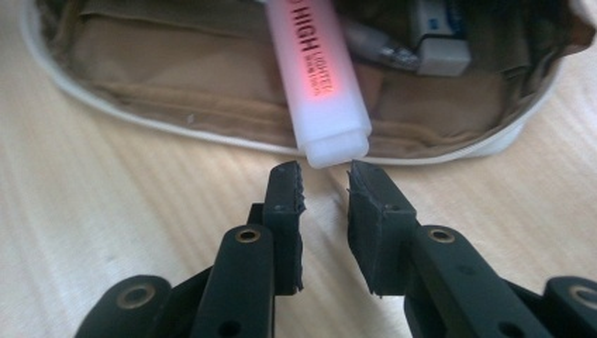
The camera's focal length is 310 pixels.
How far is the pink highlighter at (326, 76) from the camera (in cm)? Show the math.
Real size ~ 2.8 cm
Edges: (283, 86), (354, 70)
Size in pixels = sqrt((354 - 283)**2 + (86 - 70)**2) = 73 px
Distance from the camera = focal length * real size / size in pixels = 310 * 2.8 / 73 = 11.9 cm
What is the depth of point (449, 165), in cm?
12.3
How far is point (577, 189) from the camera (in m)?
0.119
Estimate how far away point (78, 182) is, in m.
0.123
